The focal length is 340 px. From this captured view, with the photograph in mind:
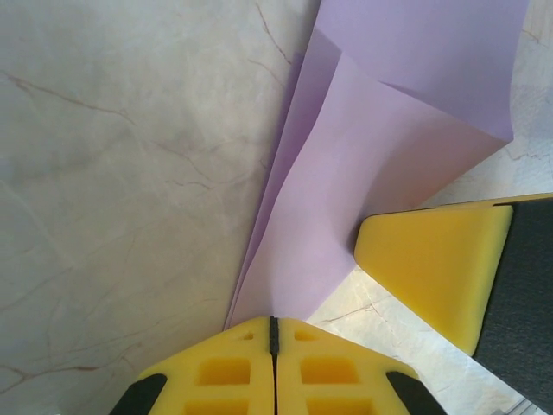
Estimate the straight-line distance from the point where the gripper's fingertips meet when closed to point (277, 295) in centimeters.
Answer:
1.1

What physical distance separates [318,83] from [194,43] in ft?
0.10

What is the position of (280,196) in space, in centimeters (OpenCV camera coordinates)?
(0.2, -0.3, 8.3)

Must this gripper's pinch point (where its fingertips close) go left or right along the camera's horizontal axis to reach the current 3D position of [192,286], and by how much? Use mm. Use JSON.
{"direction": "left", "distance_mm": 19}

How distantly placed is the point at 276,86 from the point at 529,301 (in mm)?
68

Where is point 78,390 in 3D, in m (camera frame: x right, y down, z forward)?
(-0.039, 0.037, 0.068)

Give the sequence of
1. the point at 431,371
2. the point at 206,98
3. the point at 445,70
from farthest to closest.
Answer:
the point at 431,371, the point at 445,70, the point at 206,98

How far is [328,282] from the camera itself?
10.6 cm

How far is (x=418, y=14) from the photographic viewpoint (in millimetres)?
92

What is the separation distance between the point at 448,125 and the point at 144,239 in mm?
97

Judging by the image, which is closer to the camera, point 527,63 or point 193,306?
point 193,306

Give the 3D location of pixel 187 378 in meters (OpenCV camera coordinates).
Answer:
(-0.016, 0.031, 0.062)

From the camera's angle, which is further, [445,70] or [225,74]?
[445,70]

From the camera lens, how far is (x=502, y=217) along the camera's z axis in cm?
7.2

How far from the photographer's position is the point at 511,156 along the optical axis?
0.535 feet

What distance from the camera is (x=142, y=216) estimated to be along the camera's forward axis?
6.4 cm

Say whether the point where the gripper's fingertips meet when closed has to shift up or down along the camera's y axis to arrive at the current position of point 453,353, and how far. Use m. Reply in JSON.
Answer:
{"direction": "down", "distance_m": 0.052}

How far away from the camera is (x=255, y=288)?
88 mm

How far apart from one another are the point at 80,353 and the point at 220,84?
5.9 cm

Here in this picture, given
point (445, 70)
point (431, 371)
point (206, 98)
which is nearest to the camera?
point (206, 98)

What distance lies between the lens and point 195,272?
76 mm

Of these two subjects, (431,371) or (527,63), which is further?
(431,371)

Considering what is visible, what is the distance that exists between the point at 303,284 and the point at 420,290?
32 mm

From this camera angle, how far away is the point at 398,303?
0.457ft

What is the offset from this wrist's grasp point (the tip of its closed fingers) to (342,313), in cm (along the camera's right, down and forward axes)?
(2.4, 0.1, 2.4)

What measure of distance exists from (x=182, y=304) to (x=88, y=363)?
0.83 inches

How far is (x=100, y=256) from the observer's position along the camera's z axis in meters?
0.06
